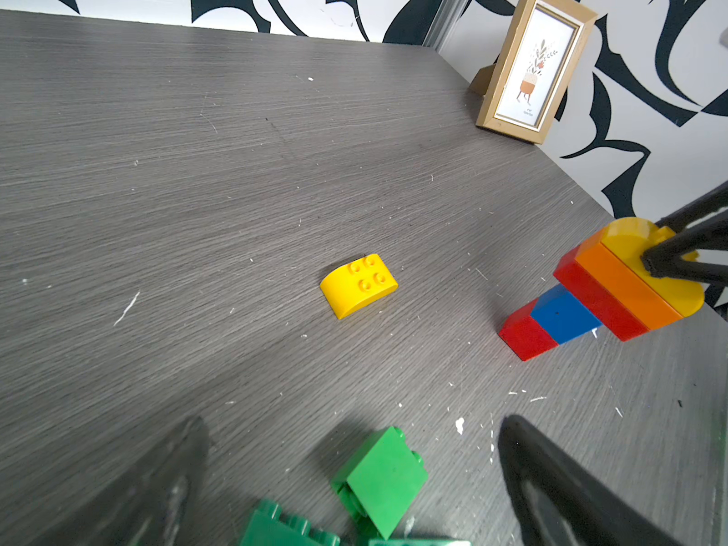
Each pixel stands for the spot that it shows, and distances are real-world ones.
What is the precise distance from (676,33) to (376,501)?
2.489ft

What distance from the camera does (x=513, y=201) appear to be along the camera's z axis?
45.7 cm

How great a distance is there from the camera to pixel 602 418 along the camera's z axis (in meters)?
0.298

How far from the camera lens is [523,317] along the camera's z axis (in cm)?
27.9

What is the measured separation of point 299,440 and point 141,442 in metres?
0.084

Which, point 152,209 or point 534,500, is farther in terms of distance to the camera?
point 152,209

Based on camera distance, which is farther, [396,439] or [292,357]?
[292,357]

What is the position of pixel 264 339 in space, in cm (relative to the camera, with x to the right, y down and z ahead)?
(-7.0, 4.3, 21.1)

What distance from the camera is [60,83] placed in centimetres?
25.6

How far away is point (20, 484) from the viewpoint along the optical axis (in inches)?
5.26

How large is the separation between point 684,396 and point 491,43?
0.691 meters

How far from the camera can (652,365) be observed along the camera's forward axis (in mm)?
374

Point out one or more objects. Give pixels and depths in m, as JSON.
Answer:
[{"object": "green bricks", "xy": [381, 477], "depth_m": 0.166}]

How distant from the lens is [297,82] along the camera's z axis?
40.9 cm

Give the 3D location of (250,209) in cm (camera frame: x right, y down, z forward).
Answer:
(-10.1, -5.3, 26.5)

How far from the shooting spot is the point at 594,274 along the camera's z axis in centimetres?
21.8

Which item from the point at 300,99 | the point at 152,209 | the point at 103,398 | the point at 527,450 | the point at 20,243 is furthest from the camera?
the point at 300,99

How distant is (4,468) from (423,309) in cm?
26.8
